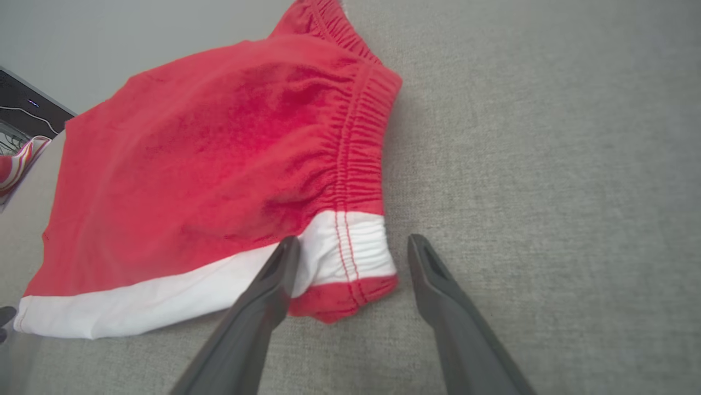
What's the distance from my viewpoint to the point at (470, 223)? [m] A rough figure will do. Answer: 0.10
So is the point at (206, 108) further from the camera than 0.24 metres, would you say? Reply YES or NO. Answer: NO
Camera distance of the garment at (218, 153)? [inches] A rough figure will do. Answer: 5
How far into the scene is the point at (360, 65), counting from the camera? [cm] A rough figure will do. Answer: 11
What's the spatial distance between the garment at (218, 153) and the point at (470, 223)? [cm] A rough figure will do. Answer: 11
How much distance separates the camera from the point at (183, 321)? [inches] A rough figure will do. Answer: 5
